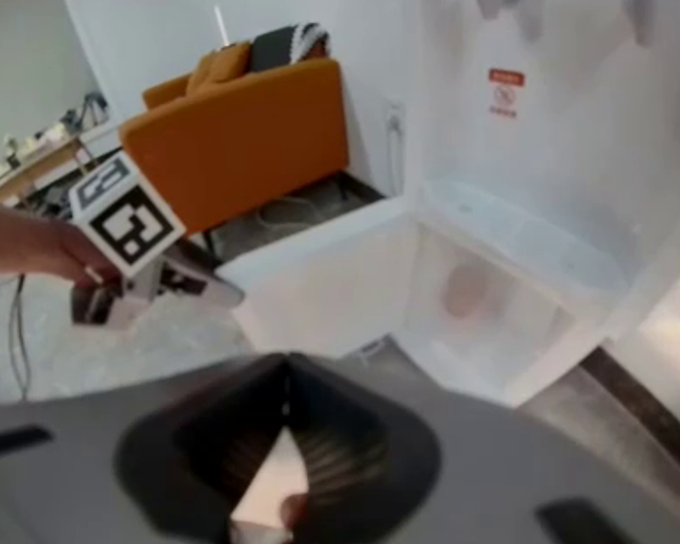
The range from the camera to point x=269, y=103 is 631 millimetres.
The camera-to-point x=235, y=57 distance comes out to 883 millimetres.
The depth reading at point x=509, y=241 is 248 millimetres.
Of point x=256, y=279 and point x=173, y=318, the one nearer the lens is point x=256, y=279.
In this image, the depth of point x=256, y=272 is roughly 312 millimetres.
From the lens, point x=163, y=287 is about 217 millimetres away.
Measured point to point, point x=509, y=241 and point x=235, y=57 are 1289 millimetres apart.
